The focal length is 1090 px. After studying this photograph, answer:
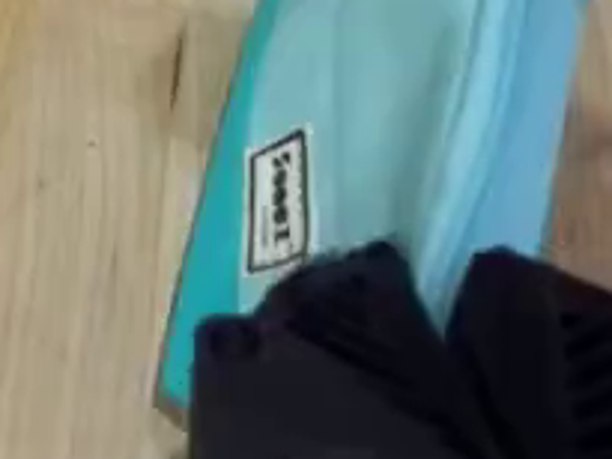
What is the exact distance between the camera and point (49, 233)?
0.282 metres

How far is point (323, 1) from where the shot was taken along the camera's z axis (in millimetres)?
266

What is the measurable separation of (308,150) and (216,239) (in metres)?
0.032

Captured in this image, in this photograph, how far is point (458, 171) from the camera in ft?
0.700

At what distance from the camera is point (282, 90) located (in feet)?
0.858

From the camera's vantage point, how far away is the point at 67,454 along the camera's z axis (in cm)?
25.1

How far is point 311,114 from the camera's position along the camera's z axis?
0.816ft

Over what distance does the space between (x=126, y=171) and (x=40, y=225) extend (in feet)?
0.097

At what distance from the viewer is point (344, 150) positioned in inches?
9.29

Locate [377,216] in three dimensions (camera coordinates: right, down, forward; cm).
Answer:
(1.4, -0.3, 21.9)

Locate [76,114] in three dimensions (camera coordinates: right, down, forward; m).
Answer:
(-0.066, -0.033, 0.304)

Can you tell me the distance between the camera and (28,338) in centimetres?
26.4

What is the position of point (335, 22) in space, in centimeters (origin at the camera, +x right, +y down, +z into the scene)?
(0.7, -4.9, 25.7)

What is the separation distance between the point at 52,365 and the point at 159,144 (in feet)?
0.245

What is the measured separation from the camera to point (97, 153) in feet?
0.980
